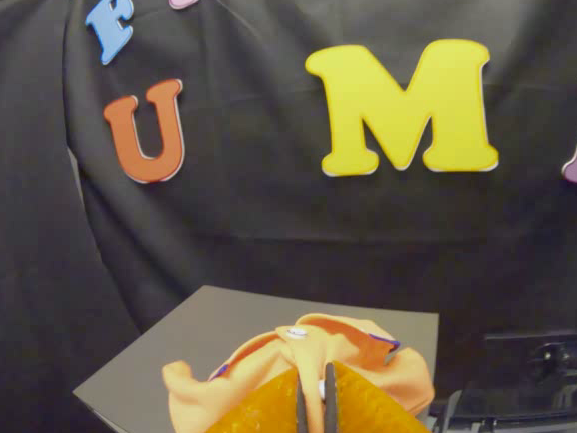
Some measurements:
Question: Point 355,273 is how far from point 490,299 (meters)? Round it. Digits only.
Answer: 0.37

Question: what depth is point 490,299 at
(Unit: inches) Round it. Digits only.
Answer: 27

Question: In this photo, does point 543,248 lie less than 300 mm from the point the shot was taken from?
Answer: no

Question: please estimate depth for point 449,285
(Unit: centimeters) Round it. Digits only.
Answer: 70

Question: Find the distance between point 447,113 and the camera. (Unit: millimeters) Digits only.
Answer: 553

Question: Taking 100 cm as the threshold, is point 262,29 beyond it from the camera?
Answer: no

